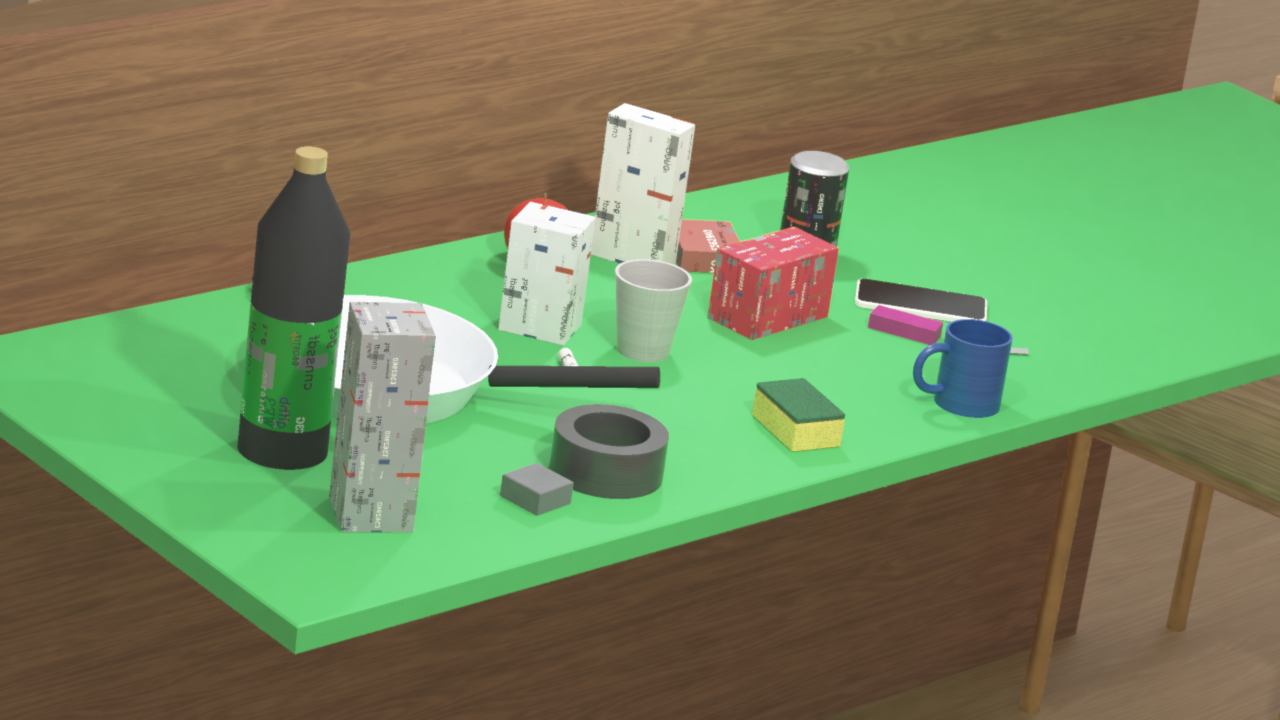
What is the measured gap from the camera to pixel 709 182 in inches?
182.71

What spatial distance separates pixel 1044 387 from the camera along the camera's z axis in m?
4.12

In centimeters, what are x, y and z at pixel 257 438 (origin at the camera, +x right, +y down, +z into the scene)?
(-36.7, 7.5, 370.6)

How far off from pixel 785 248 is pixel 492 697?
2.825 feet

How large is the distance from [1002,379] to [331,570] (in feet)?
2.75

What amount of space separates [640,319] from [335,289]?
46.8 cm

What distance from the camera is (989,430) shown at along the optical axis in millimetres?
4001

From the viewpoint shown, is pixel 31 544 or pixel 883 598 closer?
pixel 31 544

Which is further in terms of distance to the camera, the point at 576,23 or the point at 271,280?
the point at 576,23

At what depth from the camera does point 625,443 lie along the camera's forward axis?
3.82m

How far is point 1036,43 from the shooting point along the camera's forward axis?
494.7 cm

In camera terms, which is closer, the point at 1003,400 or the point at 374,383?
the point at 374,383

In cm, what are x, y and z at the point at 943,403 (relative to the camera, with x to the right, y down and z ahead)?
(31.7, 4.5, 403.3)

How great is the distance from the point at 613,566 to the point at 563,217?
856 mm

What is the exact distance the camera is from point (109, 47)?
3959mm

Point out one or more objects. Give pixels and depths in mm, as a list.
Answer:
- block (905,325): 4187 mm

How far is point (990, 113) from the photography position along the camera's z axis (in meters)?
4.94

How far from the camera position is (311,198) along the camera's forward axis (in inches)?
142.56
